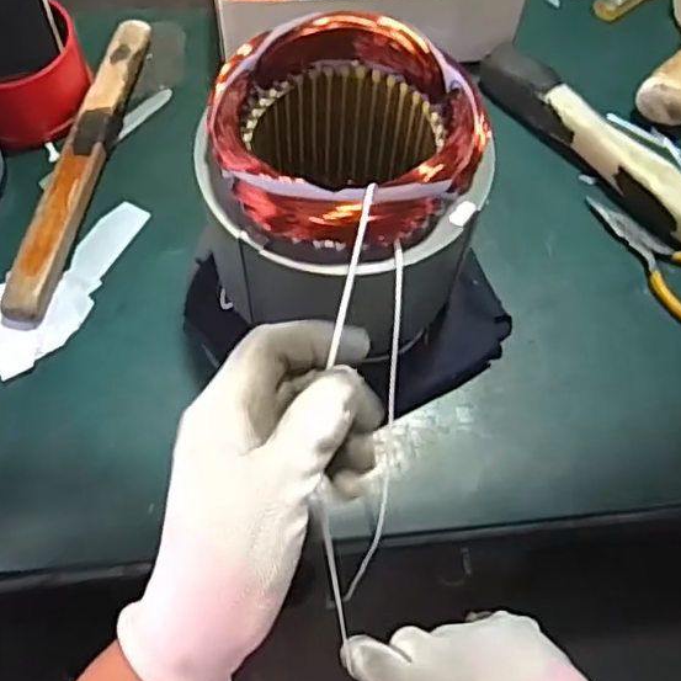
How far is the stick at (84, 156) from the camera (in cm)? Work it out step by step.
Edges: (141, 20), (14, 326)
True size ≈ 24.6 cm
Size in the image = √((141 − 14)² + (326 − 20)²) = 331 px
Focal length ≈ 740 px
Distance from the camera = focal length × true size / size in the image = 740 × 24.6 / 331 = 55.0 cm
